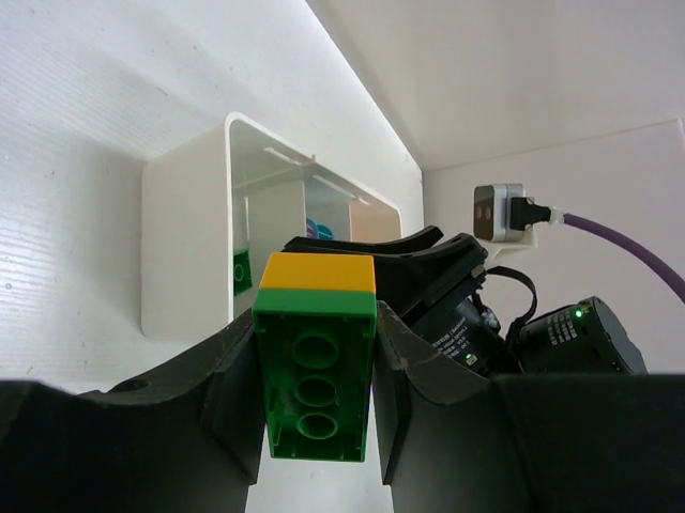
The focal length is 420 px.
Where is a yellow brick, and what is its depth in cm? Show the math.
Location: (298, 271)
Edge pixels: (266, 270), (374, 274)
Apparent size = sqrt((374 - 266)^2 + (274 - 270)^2) = 108 px
Physical size ≈ 3.3 cm
Distance = focal length * physical size / apparent size = 420 * 3.3 / 108 = 12.8 cm
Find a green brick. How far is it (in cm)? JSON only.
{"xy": [315, 333], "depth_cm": 11.0}
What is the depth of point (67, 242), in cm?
24.1
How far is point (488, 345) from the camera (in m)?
0.287
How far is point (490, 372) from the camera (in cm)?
28.7
